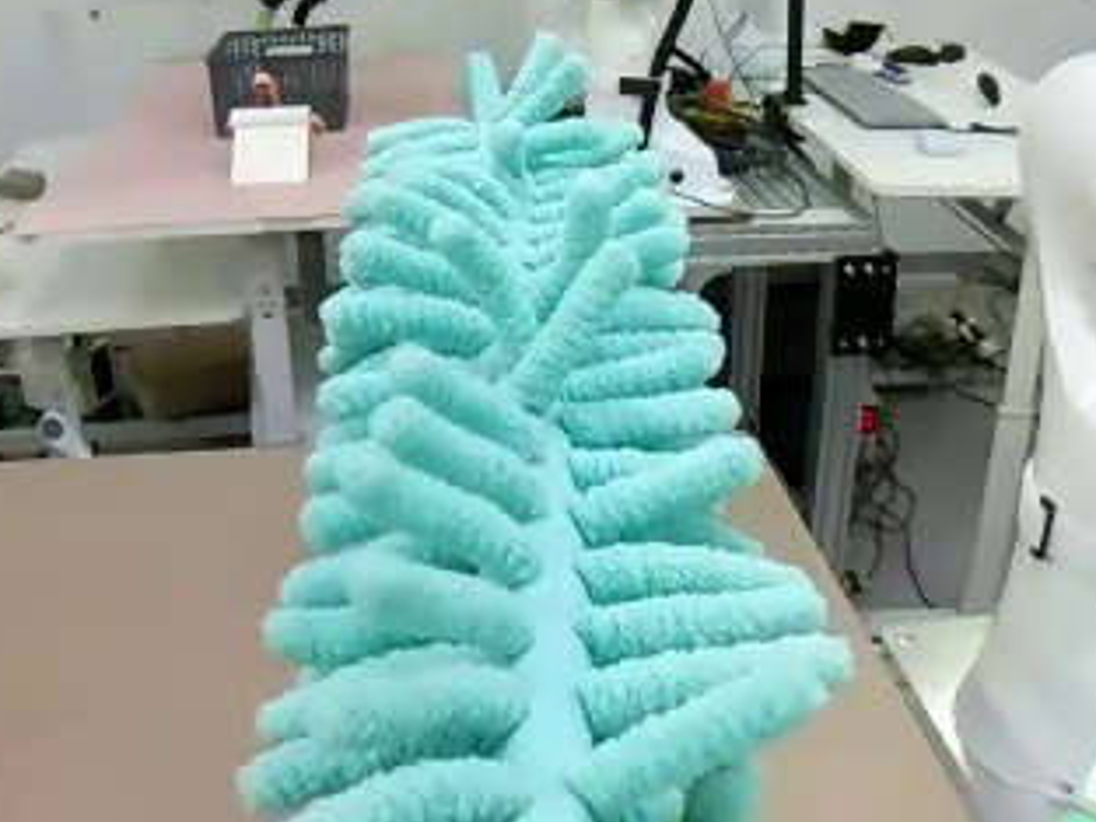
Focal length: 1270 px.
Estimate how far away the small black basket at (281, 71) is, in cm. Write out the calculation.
Actual span ≈ 20.4 cm
Edge pixels: (208, 81), (348, 77)
Span in the image = sqrt((348 - 208)^2 + (81 - 77)^2) = 140 px
Distance from the camera = focal length * actual span / span in the image = 1270 * 20.4 / 140 = 185.1 cm
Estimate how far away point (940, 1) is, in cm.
303.9
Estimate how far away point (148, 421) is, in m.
2.472
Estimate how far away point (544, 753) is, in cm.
11.0
